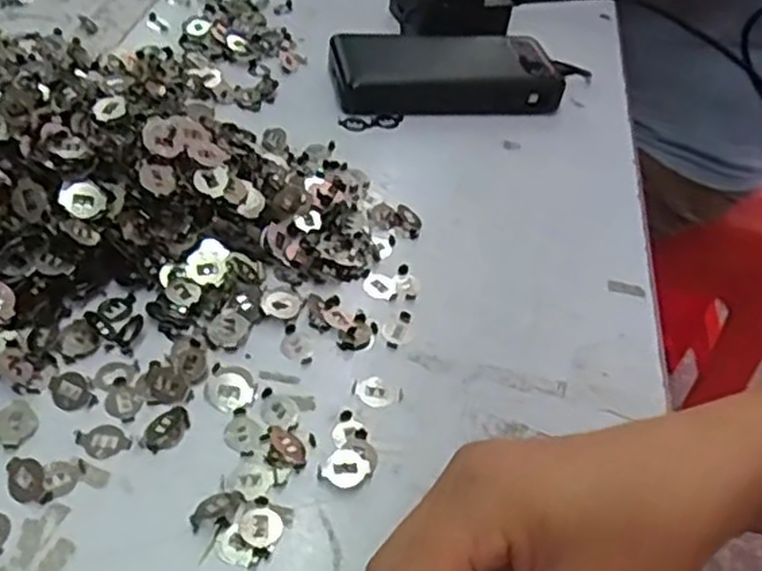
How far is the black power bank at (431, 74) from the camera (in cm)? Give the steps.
Edges: (330, 74), (562, 75)
Actual span ≈ 16.2 cm
Span in pixels = √((562 − 330)² + (75 − 74)²) = 232 px
Focal length ≈ 760 px
Distance from the camera = focal length × actual span ÷ span in pixels = 760 × 16.2 ÷ 232 = 53.1 cm
